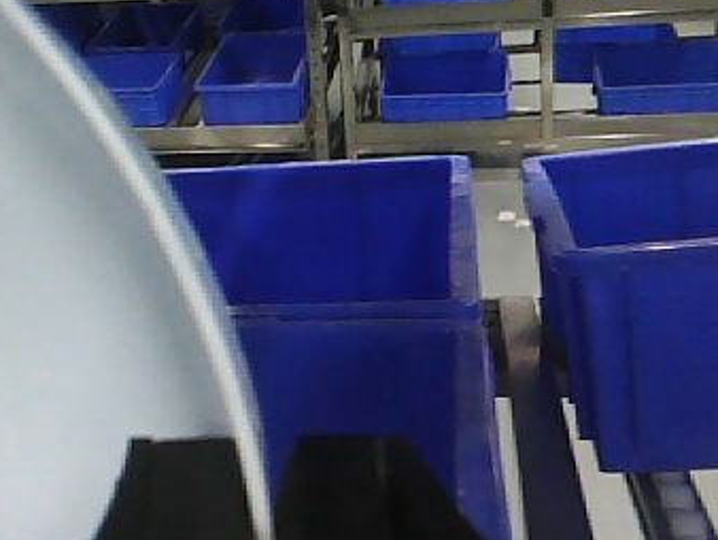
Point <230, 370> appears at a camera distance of 114 mm.
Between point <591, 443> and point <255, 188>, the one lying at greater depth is point <255, 188>.
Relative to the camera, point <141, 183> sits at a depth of 115 mm.
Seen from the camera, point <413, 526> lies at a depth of 102 mm.
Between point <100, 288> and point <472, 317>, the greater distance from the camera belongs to point <472, 317>.
